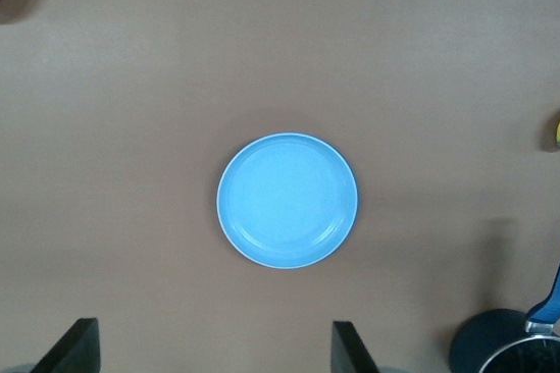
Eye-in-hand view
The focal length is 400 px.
Ignoring sideways offset, the blue plate at 287,201 is ahead of the fingertips along the gripper's axis by 16.4 in.
Relative to the jaws, the side-to-side position of the blue plate at 287,201 is 3.0 in right.
